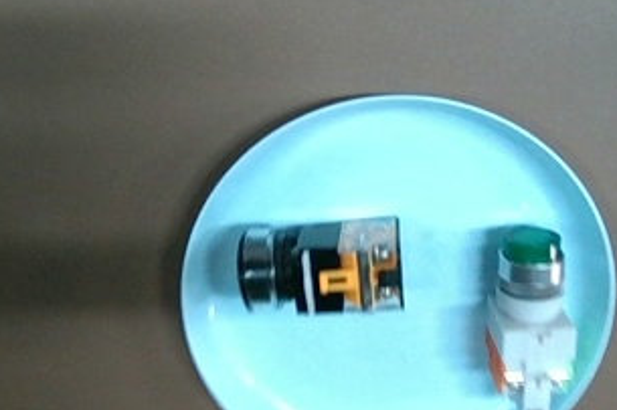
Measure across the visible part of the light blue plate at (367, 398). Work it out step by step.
True span ≈ 18.5 cm
Opposite edges: (183, 291), (613, 291)
Span in pixels = 613 - 183 = 430 px
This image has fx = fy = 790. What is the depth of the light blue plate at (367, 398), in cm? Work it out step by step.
Depth = focal length * true span / span in pixels = 790 * 18.5 / 430 = 34.0 cm
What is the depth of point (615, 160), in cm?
33.0
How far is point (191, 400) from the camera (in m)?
0.377
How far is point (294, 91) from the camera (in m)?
0.324
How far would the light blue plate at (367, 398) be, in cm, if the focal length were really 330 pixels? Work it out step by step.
Depth = focal length * true span / span in pixels = 330 * 18.5 / 430 = 14.2 cm
